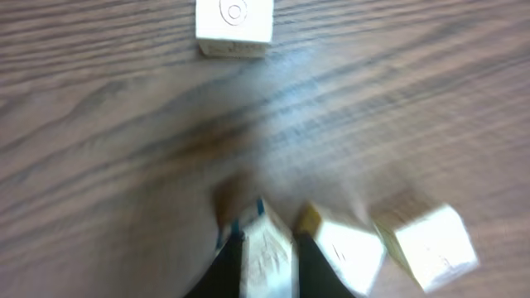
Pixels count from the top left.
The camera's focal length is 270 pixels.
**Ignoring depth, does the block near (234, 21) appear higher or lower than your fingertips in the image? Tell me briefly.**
The block near (234, 21) is higher in the image.

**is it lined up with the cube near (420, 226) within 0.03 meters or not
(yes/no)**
no

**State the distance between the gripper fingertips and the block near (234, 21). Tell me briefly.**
The block near (234, 21) lies roughly 8.6 centimeters from the fingertips.

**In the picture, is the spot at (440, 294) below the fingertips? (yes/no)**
Yes.

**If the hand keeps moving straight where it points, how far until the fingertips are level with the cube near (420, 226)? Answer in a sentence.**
Projected onto the approach axis, the distance from the fingertips to the cube near (420, 226) comes to 2.5 centimeters.

